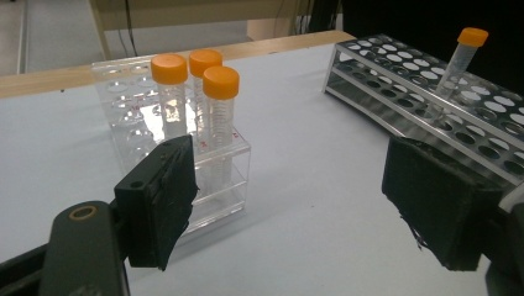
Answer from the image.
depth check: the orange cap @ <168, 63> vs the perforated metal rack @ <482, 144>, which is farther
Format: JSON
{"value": "perforated metal rack"}
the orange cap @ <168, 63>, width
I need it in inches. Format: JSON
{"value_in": 0.8}
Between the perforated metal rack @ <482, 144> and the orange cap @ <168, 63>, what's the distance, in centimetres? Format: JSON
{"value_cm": 28.7}
